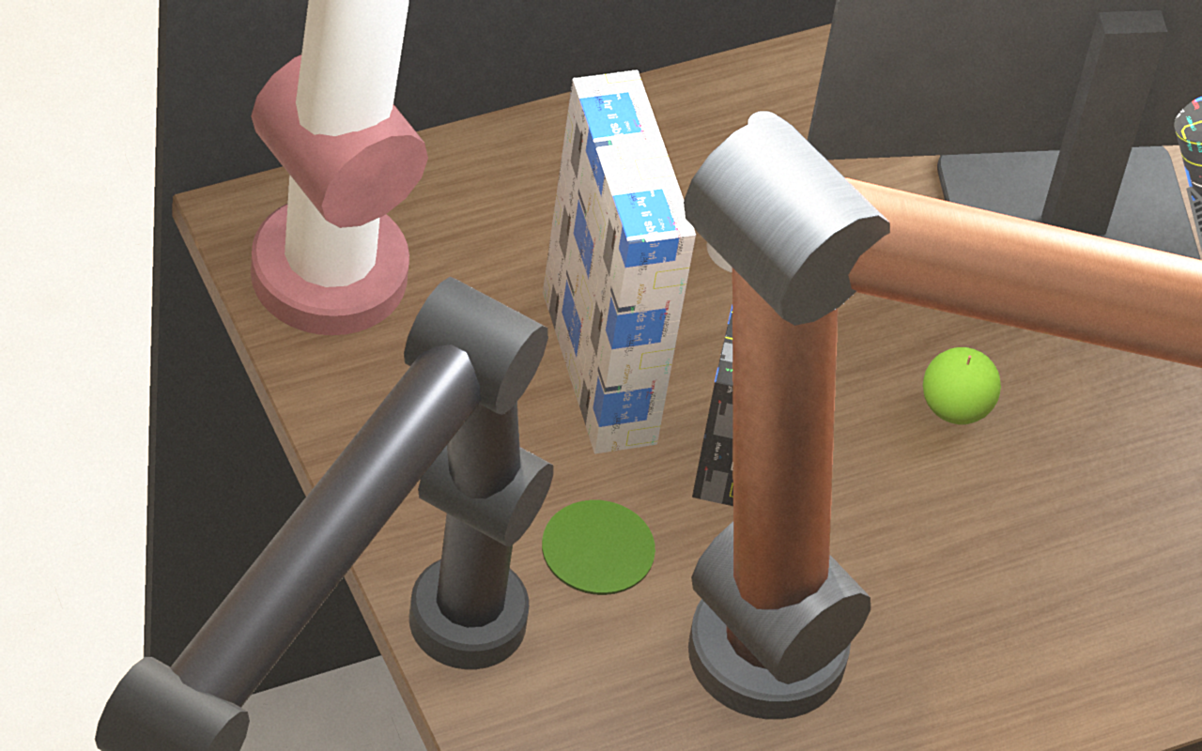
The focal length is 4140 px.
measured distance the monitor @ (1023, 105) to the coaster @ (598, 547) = 0.6 m.
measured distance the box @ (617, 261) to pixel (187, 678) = 0.6 m.
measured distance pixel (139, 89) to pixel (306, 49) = 1.5 m.
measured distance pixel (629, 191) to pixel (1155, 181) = 0.6 m.
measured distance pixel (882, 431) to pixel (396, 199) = 0.5 m.
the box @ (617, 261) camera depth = 3.4 m.
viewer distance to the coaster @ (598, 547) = 3.5 m.
